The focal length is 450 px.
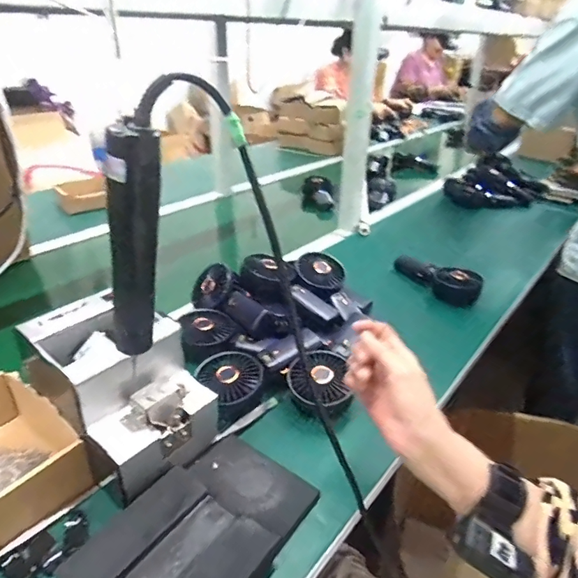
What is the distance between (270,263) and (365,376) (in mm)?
328

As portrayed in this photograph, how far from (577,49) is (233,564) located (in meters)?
0.890

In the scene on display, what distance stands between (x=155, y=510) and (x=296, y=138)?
1.691m

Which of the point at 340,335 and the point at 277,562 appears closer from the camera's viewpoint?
the point at 277,562

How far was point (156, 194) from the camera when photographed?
0.348 meters

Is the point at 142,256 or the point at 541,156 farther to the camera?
the point at 541,156

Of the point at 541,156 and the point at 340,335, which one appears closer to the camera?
the point at 340,335

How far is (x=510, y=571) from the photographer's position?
0.371 m

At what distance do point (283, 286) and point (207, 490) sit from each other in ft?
1.106

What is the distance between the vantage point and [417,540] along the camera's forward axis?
3.594ft

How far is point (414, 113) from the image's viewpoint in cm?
208.7

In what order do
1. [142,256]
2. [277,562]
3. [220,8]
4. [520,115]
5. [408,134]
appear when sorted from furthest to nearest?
[408,134], [520,115], [220,8], [277,562], [142,256]

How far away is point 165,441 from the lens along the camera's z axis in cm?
46.1

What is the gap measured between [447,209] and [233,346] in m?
0.819

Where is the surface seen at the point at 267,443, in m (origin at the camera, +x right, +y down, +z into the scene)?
(-0.030, 0.216, 0.632)

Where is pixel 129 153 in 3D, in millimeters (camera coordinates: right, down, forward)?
(-113, -96, 320)

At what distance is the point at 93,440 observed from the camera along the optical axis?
43.7cm

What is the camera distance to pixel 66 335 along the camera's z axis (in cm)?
47.8

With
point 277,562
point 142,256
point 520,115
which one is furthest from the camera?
point 520,115

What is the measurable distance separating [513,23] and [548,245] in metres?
0.579

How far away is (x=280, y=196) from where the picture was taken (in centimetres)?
184.1

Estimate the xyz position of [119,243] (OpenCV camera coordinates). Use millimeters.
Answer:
(-135, -36, 359)

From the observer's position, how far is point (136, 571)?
395 mm
